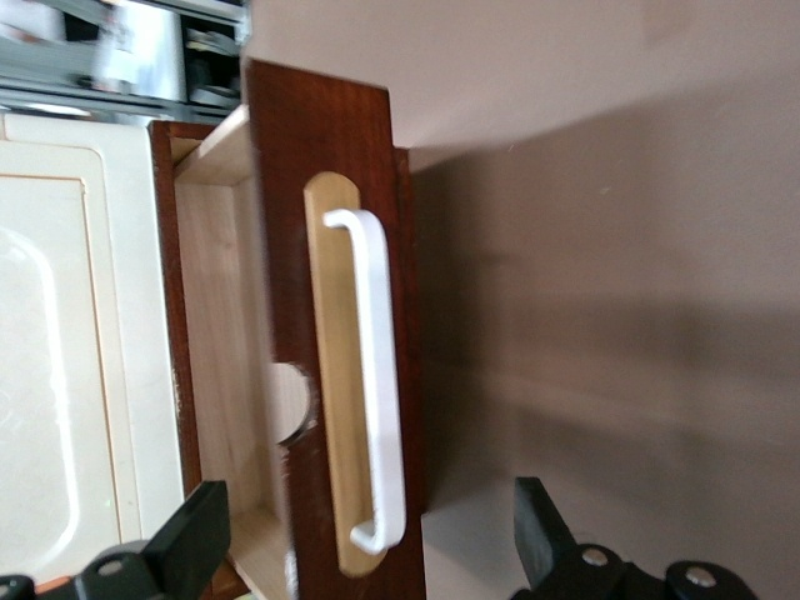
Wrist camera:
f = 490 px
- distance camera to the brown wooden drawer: 0.358 m
